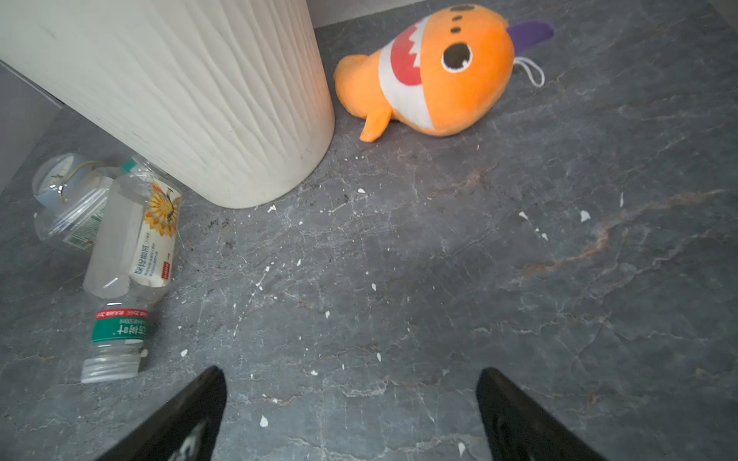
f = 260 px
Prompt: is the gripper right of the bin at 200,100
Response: yep

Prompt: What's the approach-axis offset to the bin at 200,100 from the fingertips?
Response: 15.4 cm

